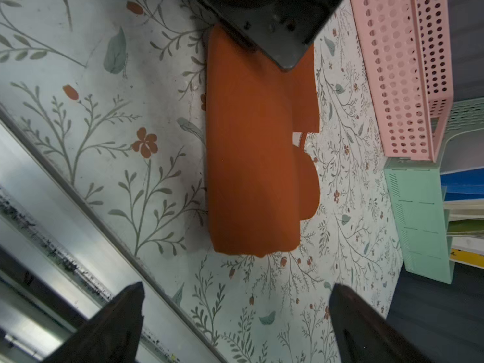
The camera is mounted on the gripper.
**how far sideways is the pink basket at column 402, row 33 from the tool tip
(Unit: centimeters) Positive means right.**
24.9

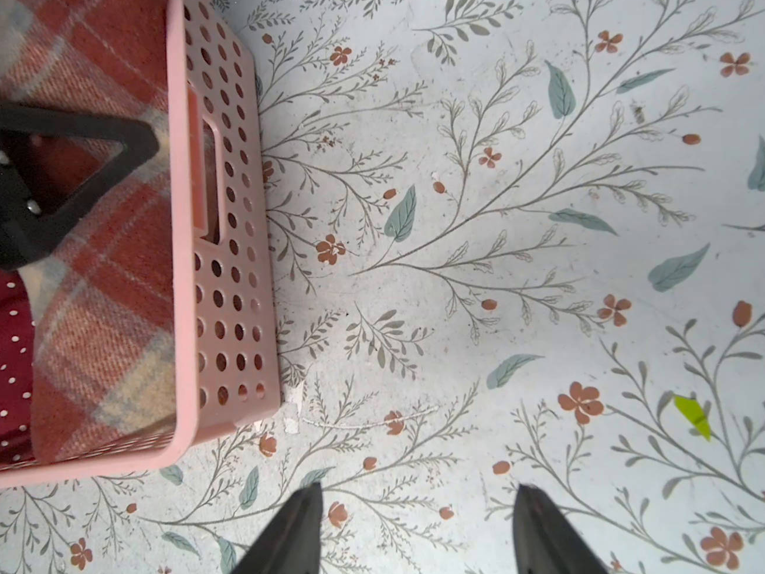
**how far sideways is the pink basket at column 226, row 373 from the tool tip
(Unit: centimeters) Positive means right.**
-9.6

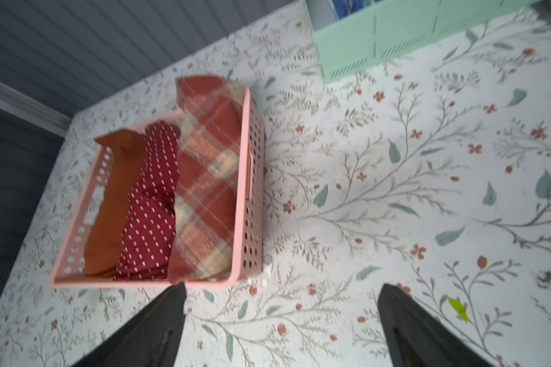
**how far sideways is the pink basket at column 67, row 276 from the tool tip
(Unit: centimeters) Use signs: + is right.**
-36.2

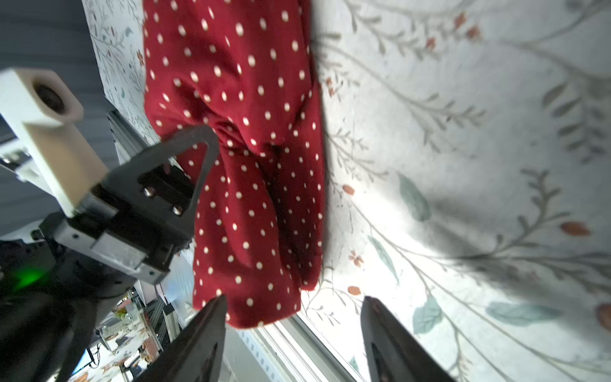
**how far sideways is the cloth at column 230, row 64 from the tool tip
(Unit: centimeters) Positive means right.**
-3.8

